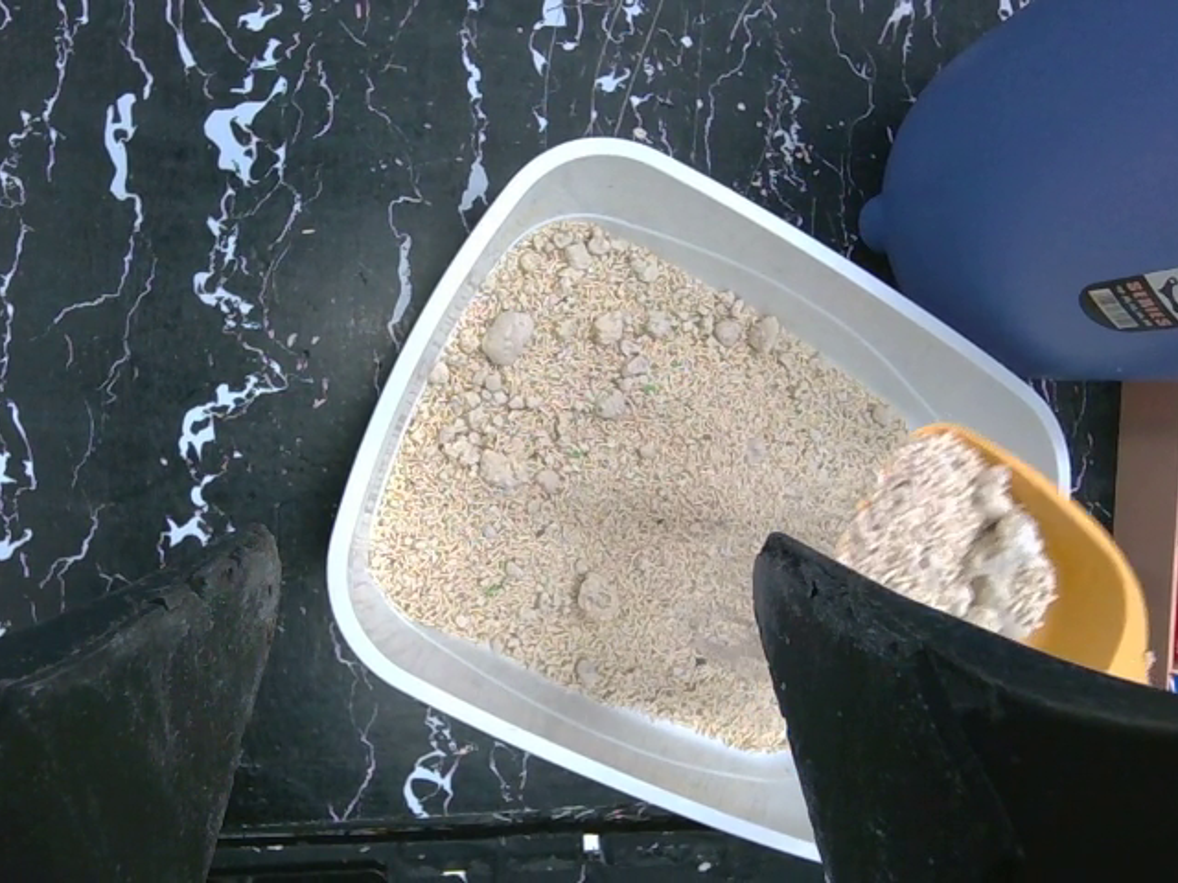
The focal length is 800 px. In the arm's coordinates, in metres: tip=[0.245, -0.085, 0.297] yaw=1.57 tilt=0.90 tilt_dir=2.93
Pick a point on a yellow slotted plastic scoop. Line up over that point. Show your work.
Yellow slotted plastic scoop: at (1090, 633)
Going straight down, the gripper lands at: (392, 481)
Gap right in the picture ≈ 0.201 m
Gap up in the picture ≈ -0.041 m
Picture right, in the arm's axes = (cos(yaw), sin(yaw)) = (cos(1.57), sin(1.57)) = (0.001, 1.000)
Picture up, in the arm's axes = (-sin(yaw), cos(yaw)) = (-1.000, 0.001)
Move = gap right * picture right + gap up * picture up = 0.201 * (0.001, 1.000) + (-0.041) * (-1.000, 0.001) = (0.041, 0.201) m
Goal = tip + move = (0.245, -0.085) + (0.041, 0.201) = (0.286, 0.116) m
Distance to move = sqrt(0.041^2 + 0.201^2) = 0.205 m
Lined up already (within 0.02 m)? 0.205 >= 0.02, so no
